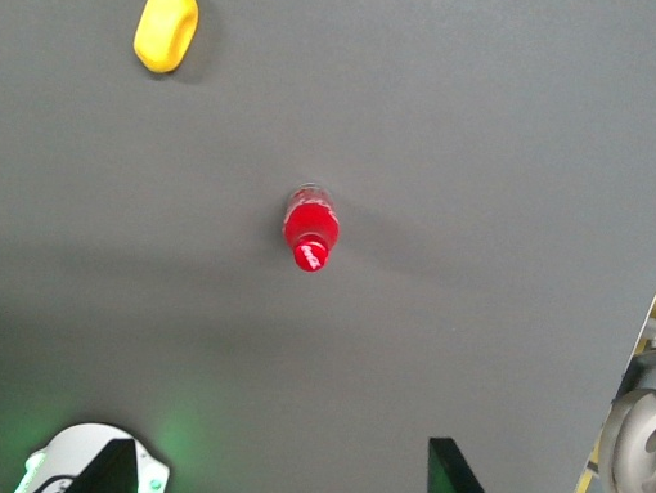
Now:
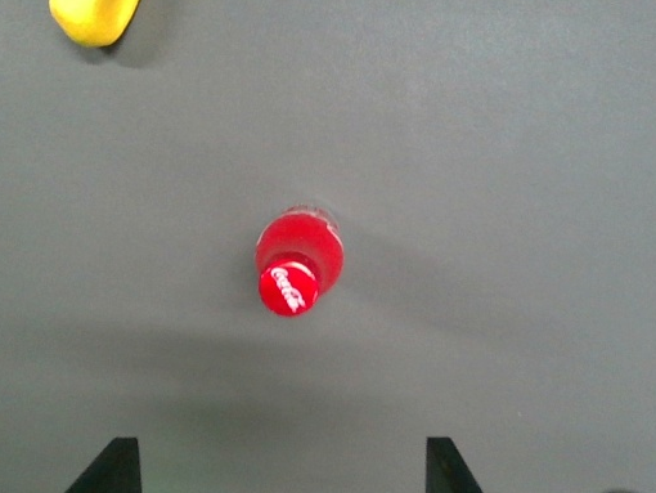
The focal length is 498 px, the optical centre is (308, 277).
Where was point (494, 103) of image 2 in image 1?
[446, 115]
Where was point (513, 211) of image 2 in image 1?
[456, 191]
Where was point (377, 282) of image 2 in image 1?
[360, 239]
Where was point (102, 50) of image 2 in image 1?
[166, 73]
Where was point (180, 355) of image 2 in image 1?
[220, 289]
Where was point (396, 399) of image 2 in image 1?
[371, 320]
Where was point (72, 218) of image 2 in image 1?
[143, 192]
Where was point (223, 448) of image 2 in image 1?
[249, 353]
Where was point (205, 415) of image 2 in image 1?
[237, 330]
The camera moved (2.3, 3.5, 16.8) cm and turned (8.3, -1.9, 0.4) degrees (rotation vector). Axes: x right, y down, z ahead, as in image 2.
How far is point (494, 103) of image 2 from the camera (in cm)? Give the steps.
In image 1: (446, 115)
Lens distortion: small
With the camera's turn undone = (446, 115) rotated by (-8.3, 1.9, -0.4) degrees = (458, 190)
Shift in y = 190 - 103 = 87 px
Pixels from centre = 190 - 277 = -87 px
Depth = (focal length × move down - pixels from centre × move ahead) / shift = (498 × 3.5 - (-87) × 16.8) / 87 = (1743 - (-1461.6)) / 87 = 3204.6 / 87 = 36.8 cm
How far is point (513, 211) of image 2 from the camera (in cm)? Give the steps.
In image 1: (456, 191)
Lens distortion: small
With the camera's turn undone = (456, 191) rotated by (-8.3, 1.9, -0.4) degrees = (472, 262)
Shift in y = 262 - 211 = 51 px
Pixels from centre = 262 - 277 = -15 px
Depth = (focal length × move down - pixels from centre × move ahead) / shift = (498 × 3.5 - (-15) × 16.8) / 51 = (1743 - (-252)) / 51 = 1995 / 51 = 39.1 cm
